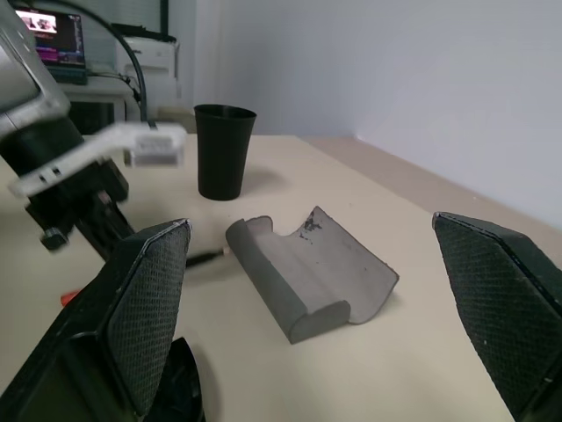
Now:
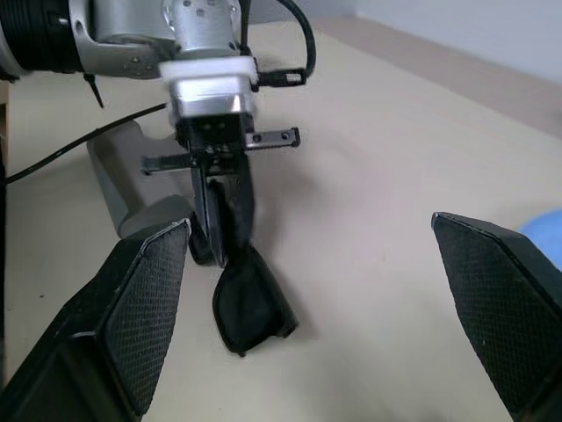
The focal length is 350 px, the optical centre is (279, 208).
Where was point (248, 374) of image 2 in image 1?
out of view
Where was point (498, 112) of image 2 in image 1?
hidden
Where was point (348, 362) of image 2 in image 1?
out of view
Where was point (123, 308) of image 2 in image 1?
on the gripper
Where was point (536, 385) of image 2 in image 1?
on the gripper
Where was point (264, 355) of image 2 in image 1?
out of view
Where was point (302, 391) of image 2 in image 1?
out of view
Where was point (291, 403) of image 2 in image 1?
out of view
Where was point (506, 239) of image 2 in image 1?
on the gripper
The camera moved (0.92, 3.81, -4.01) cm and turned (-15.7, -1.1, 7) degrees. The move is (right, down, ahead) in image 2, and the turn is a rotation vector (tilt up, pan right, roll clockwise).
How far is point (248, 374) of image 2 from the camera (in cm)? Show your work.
Same point in image 1: out of view, so can't triangulate
Estimated depth: about 20.1 cm
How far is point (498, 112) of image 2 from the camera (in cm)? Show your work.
Same point in image 1: hidden, so can't triangulate
Estimated depth: about 47.4 cm
